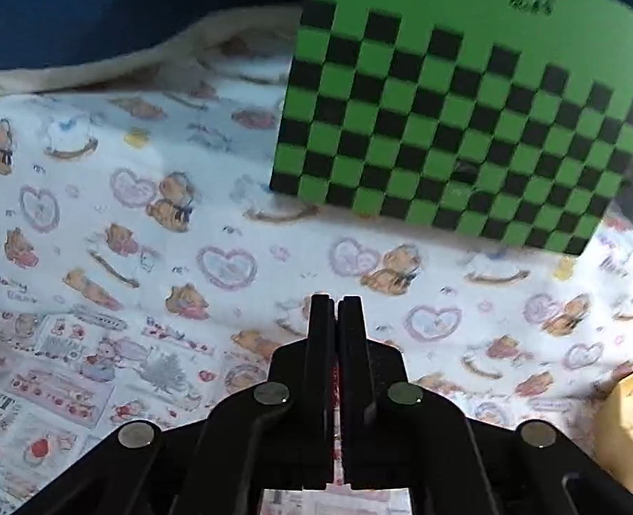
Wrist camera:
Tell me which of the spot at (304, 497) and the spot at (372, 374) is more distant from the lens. spot at (304, 497)
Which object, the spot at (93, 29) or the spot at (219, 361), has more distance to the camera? spot at (219, 361)
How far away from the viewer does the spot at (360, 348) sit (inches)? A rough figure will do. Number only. 4
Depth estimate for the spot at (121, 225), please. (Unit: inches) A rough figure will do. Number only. 10
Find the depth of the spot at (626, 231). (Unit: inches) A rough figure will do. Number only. 10
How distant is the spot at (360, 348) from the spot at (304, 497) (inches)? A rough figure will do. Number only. 6
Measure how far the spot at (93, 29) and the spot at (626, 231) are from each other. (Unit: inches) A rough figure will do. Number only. 15
